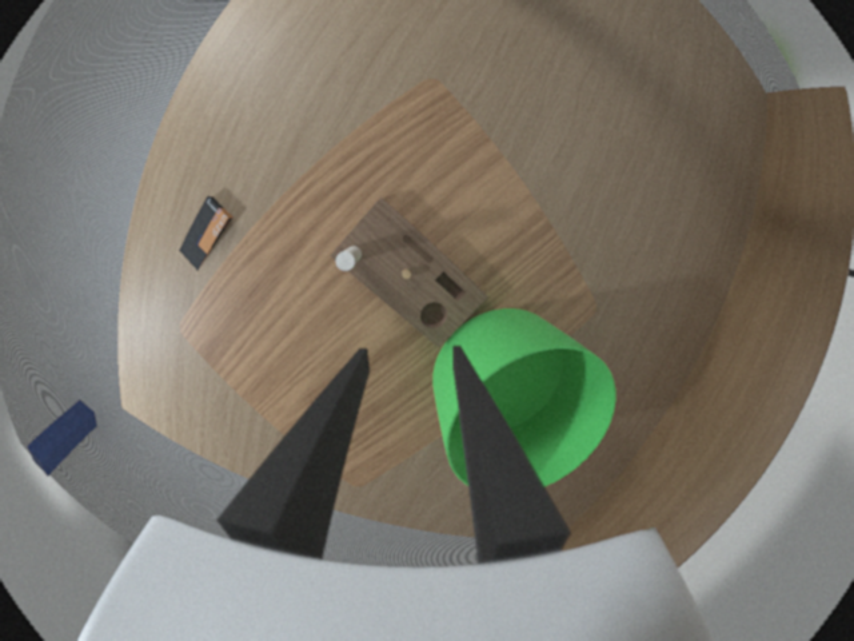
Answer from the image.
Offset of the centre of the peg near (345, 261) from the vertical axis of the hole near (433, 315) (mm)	119 mm
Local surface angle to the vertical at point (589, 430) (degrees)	0 degrees
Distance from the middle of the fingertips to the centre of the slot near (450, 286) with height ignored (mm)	59 mm
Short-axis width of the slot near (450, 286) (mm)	15 mm
